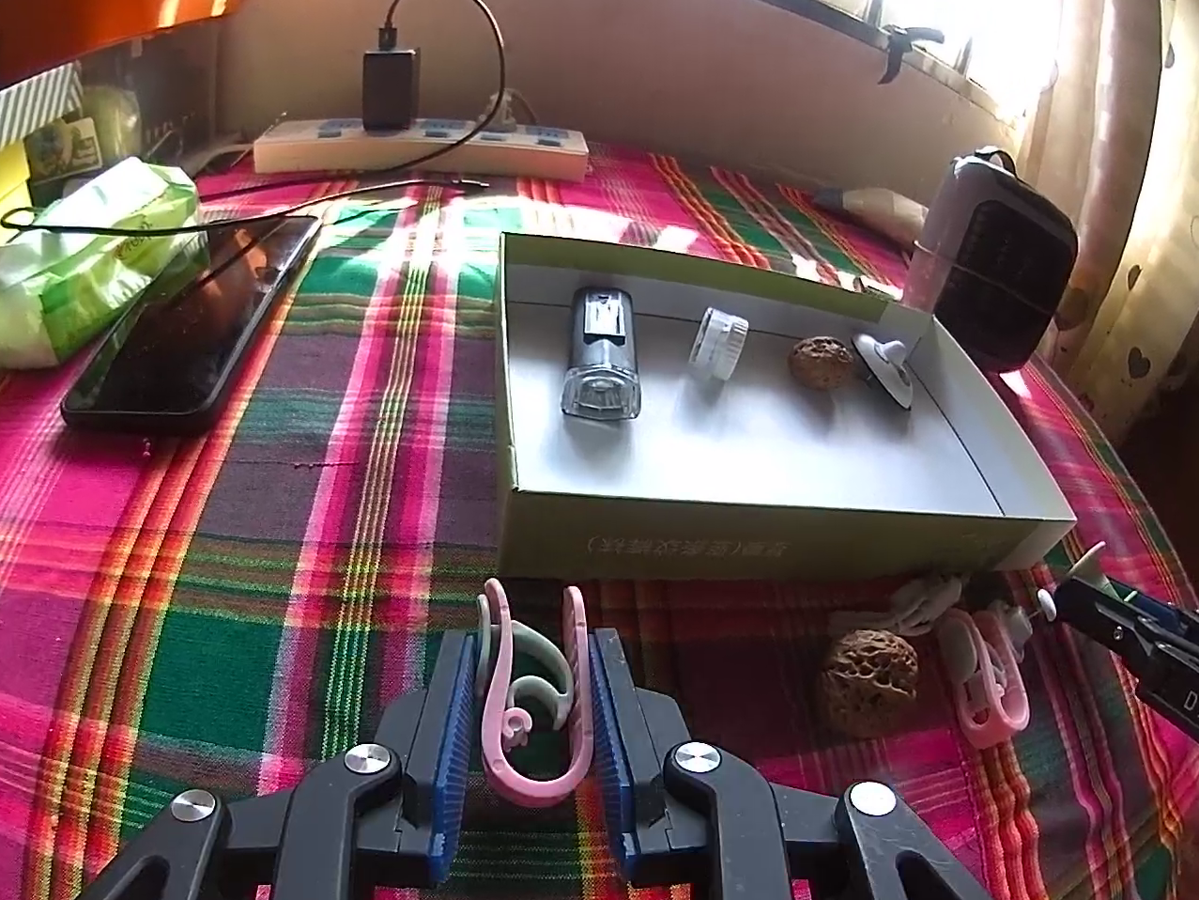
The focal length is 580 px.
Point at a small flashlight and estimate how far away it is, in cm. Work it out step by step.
Location: (604, 359)
Edge pixels: (569, 354), (635, 354)
Span in pixels = 635 - 569 = 66 px
Physical span ≈ 2.3 cm
Distance from the camera = focal length * physical span / span in pixels = 580 * 2.3 / 66 = 20.2 cm
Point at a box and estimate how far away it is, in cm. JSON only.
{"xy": [760, 473], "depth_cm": 19.9}
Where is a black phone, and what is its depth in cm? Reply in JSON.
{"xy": [165, 363], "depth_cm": 18.8}
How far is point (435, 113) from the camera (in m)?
0.468
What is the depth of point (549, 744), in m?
0.122
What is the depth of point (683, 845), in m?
0.064
